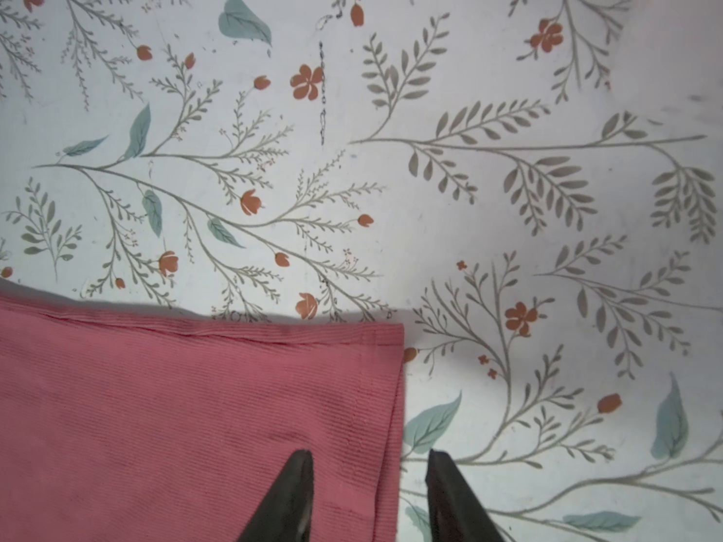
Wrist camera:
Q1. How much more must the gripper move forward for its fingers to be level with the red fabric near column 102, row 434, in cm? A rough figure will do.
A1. 6 centimeters

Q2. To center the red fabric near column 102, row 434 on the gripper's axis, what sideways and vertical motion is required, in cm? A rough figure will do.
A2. 14 centimeters left and 6 centimeters down

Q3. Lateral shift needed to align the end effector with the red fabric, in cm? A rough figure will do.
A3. 14 centimeters left

